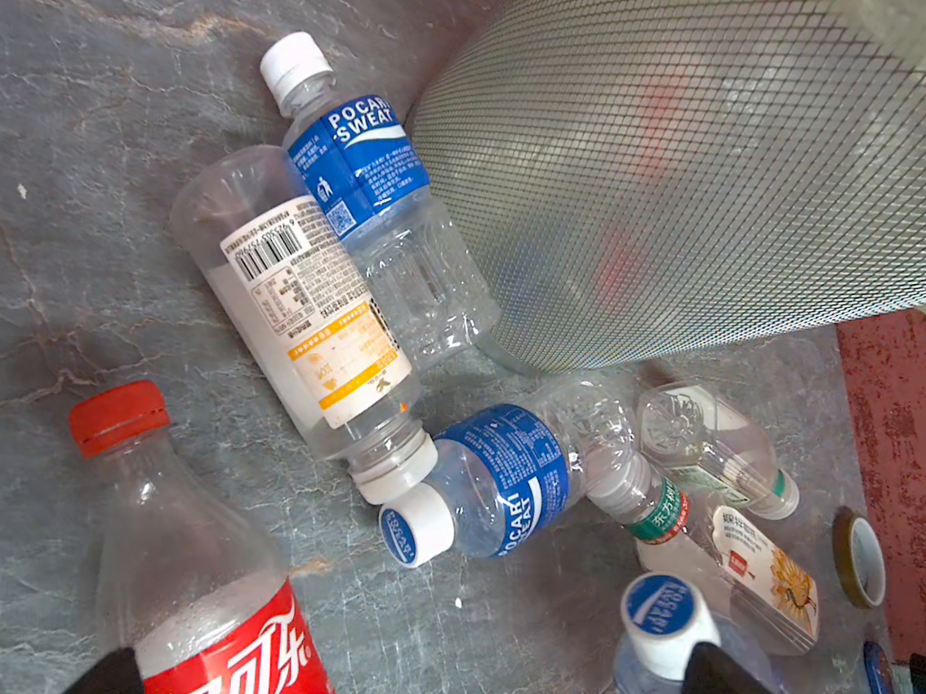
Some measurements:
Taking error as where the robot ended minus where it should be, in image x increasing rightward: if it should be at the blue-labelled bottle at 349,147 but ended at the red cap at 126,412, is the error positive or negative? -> Negative.
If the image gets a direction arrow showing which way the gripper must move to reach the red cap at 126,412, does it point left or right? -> Left.
